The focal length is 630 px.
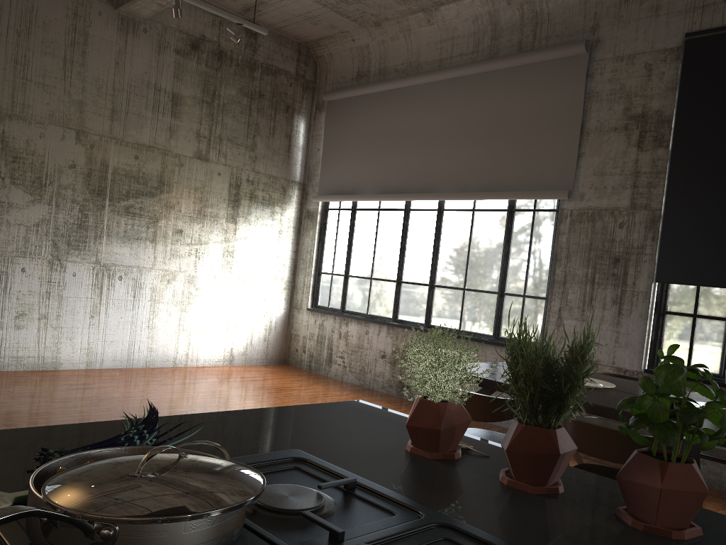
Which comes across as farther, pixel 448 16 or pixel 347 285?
pixel 347 285

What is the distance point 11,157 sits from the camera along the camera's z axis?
24.4ft

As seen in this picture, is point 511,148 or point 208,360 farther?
point 208,360

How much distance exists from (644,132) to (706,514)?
6.24 meters

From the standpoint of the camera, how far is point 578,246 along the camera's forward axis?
7012 mm

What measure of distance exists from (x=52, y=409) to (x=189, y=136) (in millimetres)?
4445

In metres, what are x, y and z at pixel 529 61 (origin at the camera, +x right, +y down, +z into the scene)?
(1.97, -2.74, 7.45)

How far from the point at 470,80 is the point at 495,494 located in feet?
25.5

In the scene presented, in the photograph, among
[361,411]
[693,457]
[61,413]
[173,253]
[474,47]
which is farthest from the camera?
[173,253]

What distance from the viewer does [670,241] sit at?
20.8 feet

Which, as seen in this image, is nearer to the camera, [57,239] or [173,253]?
[57,239]

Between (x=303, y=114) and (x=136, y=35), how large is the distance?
9.49 ft

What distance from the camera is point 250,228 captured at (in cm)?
984

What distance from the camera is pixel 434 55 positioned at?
8.67 metres

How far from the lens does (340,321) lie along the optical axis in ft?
31.9

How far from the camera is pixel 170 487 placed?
71cm

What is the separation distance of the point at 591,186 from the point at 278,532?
679 centimetres

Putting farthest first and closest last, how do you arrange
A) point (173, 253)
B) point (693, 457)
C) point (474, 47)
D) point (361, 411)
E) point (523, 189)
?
point (173, 253) > point (474, 47) > point (523, 189) > point (693, 457) > point (361, 411)

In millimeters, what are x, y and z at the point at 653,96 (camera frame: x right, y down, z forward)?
(3014, -2039, 6523)

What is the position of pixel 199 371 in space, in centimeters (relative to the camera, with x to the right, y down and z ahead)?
(-235, 113, 902)

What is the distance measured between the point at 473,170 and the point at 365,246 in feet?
7.32

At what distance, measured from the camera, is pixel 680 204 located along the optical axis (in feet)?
20.6

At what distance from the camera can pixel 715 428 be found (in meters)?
3.48
